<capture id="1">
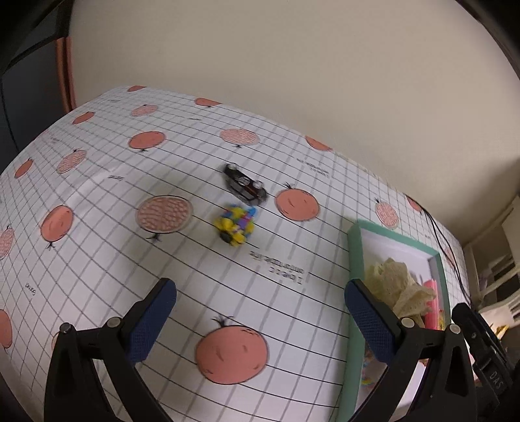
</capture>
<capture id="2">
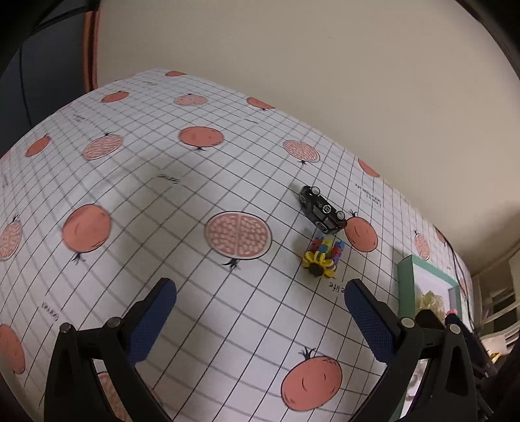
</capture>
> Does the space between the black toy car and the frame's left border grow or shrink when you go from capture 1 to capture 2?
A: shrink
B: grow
B
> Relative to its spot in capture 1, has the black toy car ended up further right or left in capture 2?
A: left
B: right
B
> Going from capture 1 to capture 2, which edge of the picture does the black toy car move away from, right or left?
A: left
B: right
A
